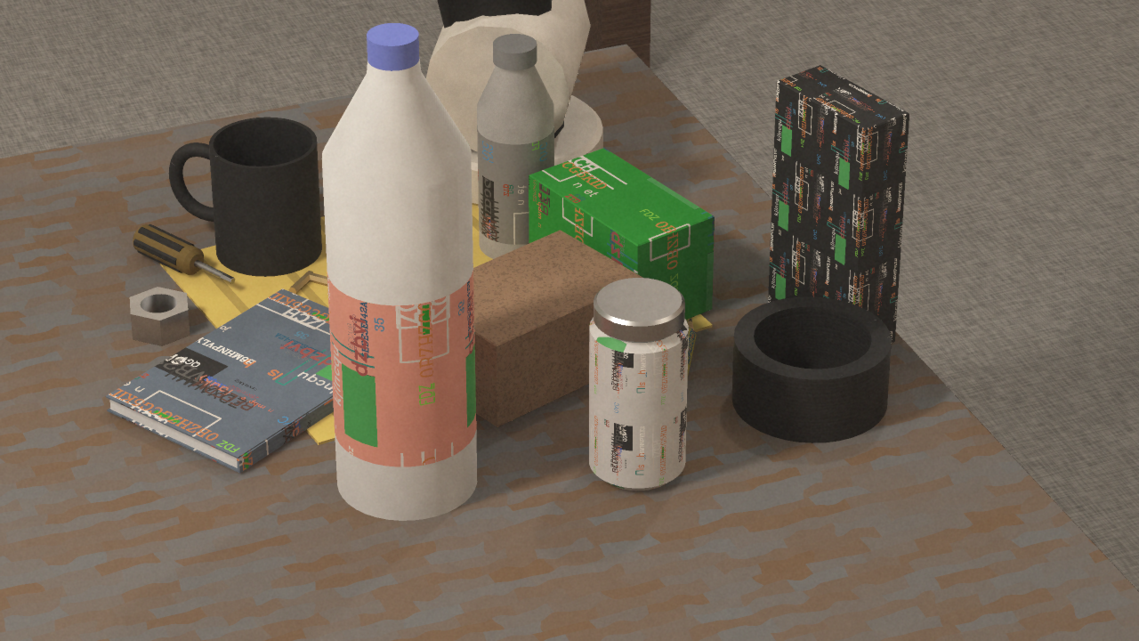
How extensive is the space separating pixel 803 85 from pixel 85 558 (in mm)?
557

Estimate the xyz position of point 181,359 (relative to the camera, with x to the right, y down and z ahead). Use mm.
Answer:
(-255, 25, 2066)

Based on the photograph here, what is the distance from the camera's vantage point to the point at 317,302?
2.15 m

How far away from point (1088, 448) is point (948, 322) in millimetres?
261

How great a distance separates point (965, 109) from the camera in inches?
145.04

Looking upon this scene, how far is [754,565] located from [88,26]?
2.16 metres

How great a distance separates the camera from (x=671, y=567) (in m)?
1.89

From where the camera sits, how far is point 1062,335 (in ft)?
10.68

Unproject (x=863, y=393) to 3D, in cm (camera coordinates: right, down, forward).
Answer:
(18.7, 4.6, 199.8)

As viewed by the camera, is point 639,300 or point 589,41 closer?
point 639,300

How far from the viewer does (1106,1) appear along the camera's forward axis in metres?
3.93

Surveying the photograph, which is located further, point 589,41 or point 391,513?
point 589,41

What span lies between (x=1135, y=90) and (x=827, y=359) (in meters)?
1.75

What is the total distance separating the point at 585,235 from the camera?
2116mm

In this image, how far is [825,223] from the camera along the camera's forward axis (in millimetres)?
2064

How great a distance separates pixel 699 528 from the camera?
6.318 feet
